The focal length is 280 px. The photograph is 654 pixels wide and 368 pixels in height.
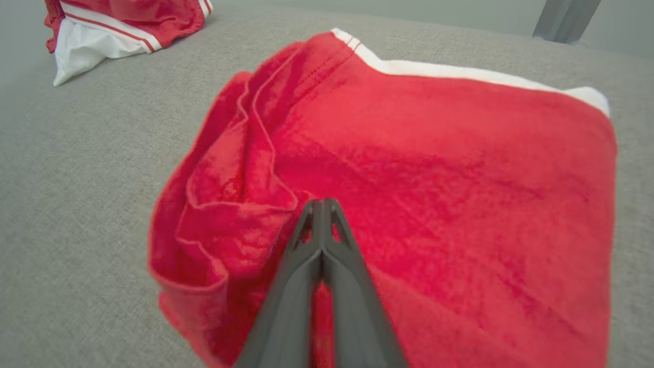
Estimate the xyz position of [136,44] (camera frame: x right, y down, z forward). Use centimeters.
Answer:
(-19.8, -14.6, 27.9)

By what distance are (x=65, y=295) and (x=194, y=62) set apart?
20.9cm

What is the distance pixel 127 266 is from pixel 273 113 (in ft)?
0.360

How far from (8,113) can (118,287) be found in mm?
275

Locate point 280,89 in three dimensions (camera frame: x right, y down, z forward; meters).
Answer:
(-0.022, -0.046, 0.136)

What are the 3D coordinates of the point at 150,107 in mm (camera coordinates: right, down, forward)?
(-143, -62, 218)

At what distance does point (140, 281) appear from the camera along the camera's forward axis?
134 mm

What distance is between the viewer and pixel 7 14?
51.8 centimetres

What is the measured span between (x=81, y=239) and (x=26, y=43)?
0.755 m

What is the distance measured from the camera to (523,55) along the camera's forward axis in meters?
0.228

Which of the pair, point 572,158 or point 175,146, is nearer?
point 572,158

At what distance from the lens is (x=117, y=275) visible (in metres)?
0.138

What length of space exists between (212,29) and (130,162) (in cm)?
19.8

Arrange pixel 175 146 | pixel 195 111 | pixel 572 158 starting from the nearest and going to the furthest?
pixel 572 158, pixel 175 146, pixel 195 111

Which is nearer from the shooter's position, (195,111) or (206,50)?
(195,111)

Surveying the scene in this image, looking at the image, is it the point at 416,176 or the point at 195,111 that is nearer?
the point at 416,176

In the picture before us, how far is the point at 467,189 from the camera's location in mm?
107

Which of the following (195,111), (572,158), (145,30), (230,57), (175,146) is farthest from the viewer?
(145,30)

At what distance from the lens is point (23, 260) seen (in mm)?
151

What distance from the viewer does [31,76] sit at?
30.4cm

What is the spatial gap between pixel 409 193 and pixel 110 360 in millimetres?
149

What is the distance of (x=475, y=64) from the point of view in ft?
0.714

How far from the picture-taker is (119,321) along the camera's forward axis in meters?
0.125
